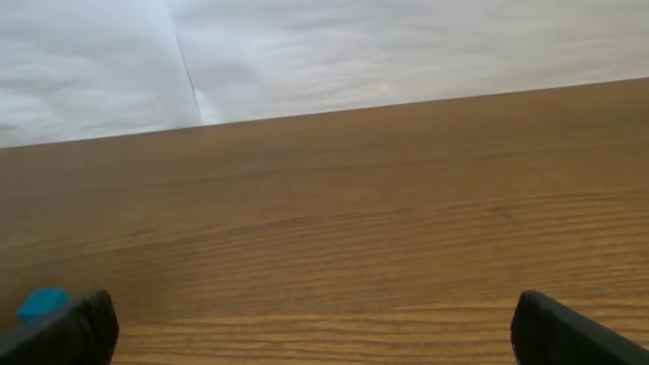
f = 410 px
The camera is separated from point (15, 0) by 55.9 cm.
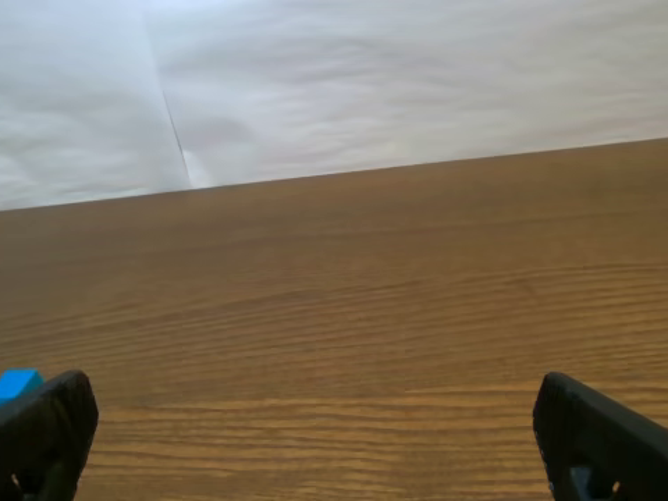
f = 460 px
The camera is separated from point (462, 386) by 31.1 cm.
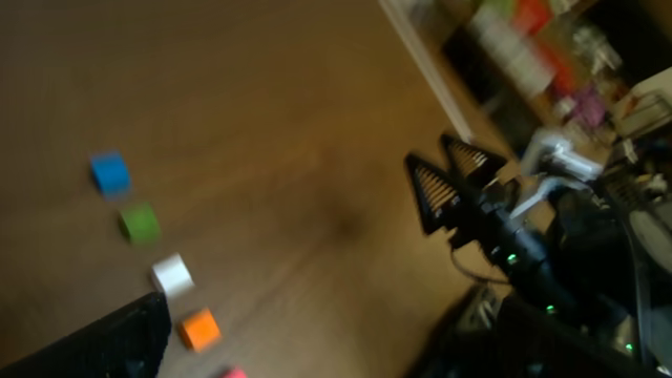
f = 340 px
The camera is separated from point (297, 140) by 51.1 cm.
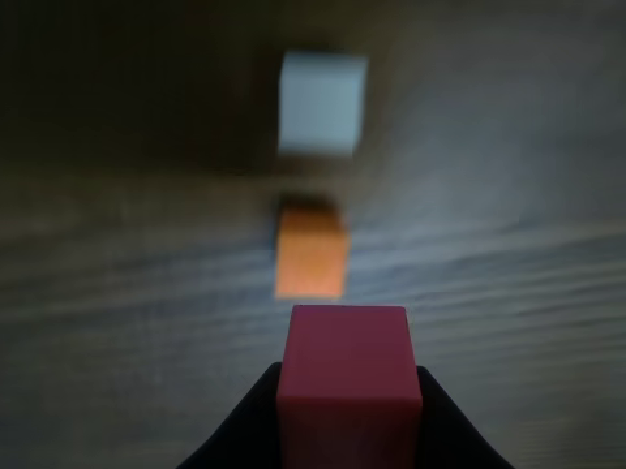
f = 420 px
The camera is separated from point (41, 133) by 16.1 cm.
